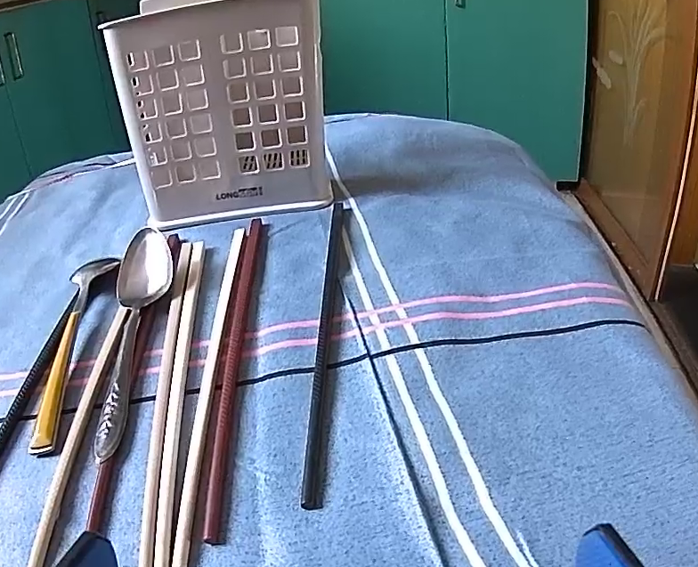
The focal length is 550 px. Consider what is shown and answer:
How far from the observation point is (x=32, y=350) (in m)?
0.27

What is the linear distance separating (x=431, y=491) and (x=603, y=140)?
1.50m

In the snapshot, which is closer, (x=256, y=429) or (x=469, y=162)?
(x=256, y=429)

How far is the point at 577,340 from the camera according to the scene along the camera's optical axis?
24.3cm

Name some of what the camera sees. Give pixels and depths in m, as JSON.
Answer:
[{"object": "lone black chopstick", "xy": [322, 352], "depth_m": 0.247}, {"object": "dark red chopstick", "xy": [233, 378], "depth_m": 0.233}, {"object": "holder", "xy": [224, 111], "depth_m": 0.346}]

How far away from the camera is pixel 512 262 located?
311mm

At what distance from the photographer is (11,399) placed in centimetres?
23.5

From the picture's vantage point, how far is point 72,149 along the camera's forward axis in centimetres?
108.0

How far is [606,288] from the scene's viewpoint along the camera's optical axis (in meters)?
0.28

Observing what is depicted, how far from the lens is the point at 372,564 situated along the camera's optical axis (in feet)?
0.50

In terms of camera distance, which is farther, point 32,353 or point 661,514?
point 32,353

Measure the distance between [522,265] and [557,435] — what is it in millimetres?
132

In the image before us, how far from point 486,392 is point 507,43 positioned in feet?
4.83

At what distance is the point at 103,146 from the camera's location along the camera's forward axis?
121.7 centimetres

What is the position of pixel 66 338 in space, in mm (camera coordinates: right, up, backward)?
(-149, -24, -262)

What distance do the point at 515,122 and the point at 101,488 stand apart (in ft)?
5.23

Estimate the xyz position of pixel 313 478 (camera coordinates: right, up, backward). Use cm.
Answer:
(-1.3, -6.8, -18.5)

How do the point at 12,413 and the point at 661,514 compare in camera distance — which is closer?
the point at 661,514
